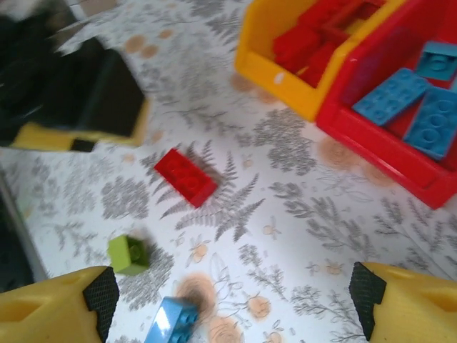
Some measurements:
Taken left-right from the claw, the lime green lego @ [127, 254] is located 9.4 cm to the left.
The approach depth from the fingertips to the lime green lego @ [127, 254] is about 12.9 cm.
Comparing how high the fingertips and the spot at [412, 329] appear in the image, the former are higher.
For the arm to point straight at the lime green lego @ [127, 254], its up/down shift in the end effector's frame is 10.4 cm down.
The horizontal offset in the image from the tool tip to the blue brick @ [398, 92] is 15.5 cm to the right.
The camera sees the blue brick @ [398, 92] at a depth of 25.4 cm.
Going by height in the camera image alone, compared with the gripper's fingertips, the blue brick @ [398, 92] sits higher.
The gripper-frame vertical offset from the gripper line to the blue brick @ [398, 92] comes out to 3.0 cm up.
